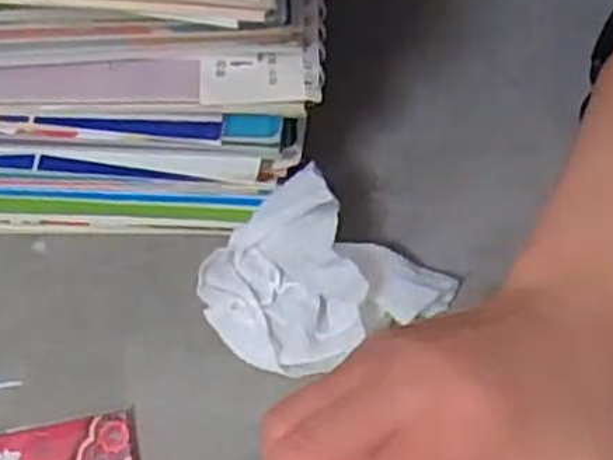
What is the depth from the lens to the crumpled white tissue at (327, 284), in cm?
49.6
